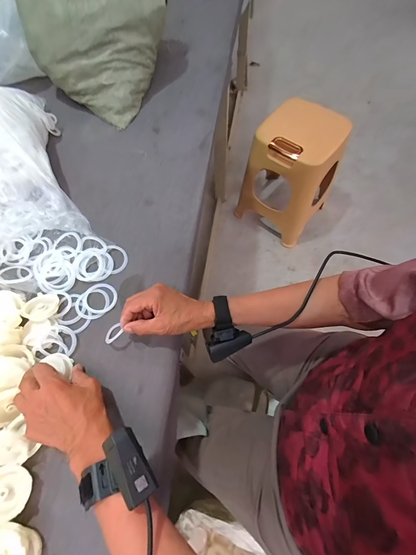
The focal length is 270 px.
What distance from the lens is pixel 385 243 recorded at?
1373 mm

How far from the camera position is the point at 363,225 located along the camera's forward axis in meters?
1.420

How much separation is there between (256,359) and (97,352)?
12.89 inches

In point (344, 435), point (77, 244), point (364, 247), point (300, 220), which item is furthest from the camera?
point (364, 247)

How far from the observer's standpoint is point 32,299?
1.544 ft

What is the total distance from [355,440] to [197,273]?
1088 millimetres

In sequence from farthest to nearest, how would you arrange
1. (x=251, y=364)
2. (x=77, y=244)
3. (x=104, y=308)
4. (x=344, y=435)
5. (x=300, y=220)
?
1. (x=300, y=220)
2. (x=251, y=364)
3. (x=77, y=244)
4. (x=104, y=308)
5. (x=344, y=435)

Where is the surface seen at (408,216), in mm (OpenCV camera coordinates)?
(1043, -315, 1416)

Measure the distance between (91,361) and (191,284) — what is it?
849 millimetres

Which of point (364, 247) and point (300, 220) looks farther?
point (364, 247)

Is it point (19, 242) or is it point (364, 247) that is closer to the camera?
point (19, 242)

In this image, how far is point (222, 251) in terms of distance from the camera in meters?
1.350

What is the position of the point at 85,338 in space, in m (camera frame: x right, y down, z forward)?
(-0.204, 0.101, 0.456)

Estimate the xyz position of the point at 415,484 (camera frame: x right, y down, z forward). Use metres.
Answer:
(0.139, 0.139, 0.183)

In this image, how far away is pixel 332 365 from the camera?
0.481 metres

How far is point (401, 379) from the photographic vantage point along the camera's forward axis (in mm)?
232

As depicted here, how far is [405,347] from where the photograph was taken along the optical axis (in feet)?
0.818

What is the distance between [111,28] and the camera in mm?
597

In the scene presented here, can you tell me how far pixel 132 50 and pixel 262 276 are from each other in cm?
95.5

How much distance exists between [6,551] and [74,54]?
34.13 inches

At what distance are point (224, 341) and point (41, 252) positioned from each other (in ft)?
1.298

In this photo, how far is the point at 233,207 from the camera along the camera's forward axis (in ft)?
4.917

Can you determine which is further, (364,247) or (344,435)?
(364,247)
